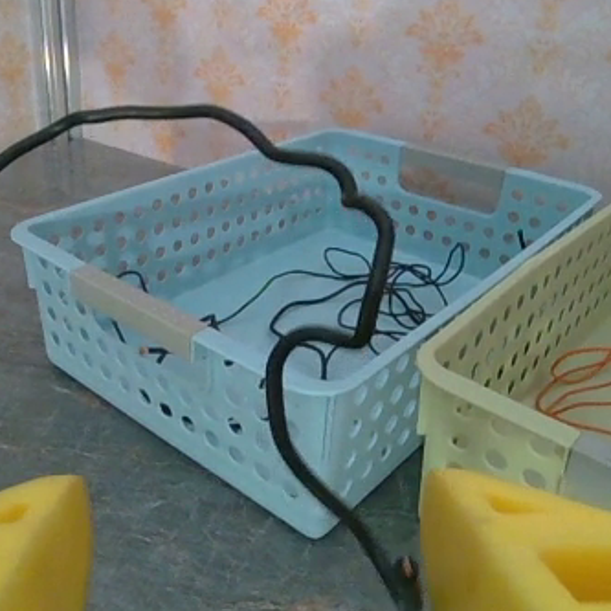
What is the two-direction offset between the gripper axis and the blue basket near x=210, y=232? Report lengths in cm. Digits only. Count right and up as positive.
(-2.8, -13.6)
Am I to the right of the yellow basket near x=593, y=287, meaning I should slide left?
No
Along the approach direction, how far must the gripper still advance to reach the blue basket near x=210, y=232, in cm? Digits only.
36.3
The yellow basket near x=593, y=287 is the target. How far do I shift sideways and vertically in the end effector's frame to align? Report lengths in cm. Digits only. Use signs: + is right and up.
(20.2, -14.0)
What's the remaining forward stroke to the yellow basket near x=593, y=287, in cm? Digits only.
29.7
